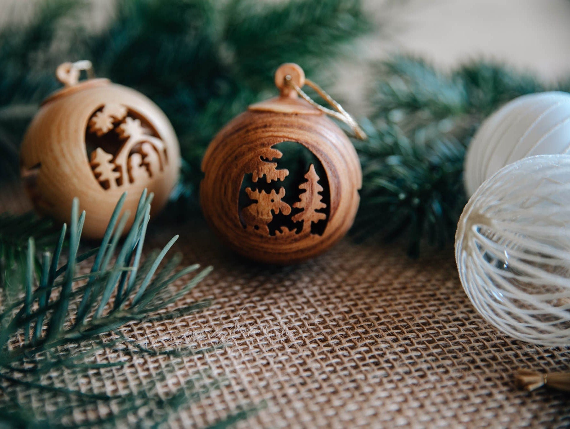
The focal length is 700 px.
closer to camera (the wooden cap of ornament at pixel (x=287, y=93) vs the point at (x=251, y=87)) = the wooden cap of ornament at pixel (x=287, y=93)
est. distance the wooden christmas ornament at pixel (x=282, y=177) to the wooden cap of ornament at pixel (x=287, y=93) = 32 millimeters
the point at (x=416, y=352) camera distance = 194 millimeters
